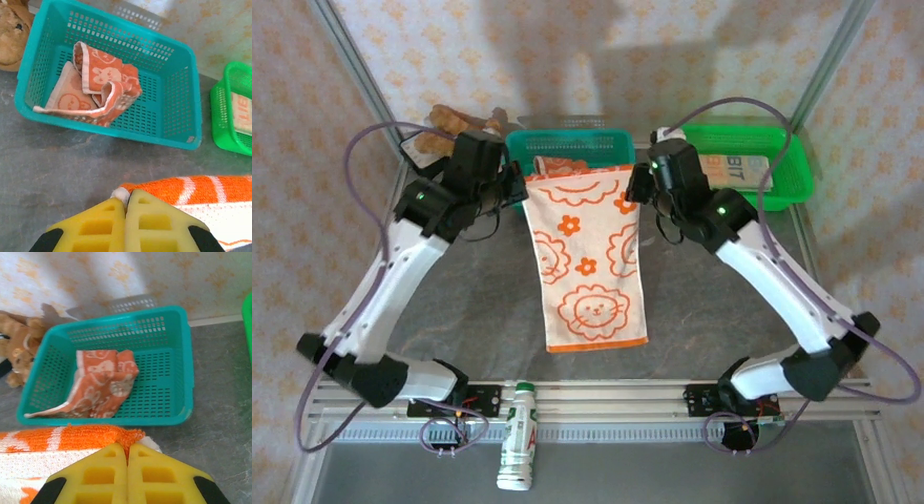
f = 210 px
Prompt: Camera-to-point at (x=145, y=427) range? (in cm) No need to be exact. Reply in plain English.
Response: It's roughly 44 centimetres from the lens.

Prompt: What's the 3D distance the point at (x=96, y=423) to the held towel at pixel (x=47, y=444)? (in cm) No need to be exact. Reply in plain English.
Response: It comes to 26 centimetres.

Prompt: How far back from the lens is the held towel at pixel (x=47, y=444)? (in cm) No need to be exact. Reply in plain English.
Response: The camera is 11 centimetres from the held towel at pixel (x=47, y=444).

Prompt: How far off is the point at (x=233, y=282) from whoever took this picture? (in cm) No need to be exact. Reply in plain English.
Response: 46 centimetres or so.

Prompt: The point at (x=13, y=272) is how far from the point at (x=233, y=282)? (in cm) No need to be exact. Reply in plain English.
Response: 52 centimetres or so.

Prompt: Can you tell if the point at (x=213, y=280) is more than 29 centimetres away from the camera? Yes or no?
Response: Yes.

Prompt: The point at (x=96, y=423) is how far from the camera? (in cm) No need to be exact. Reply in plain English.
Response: Around 36 centimetres.

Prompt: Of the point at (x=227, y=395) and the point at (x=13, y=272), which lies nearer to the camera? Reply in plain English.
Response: The point at (x=227, y=395) is in front.

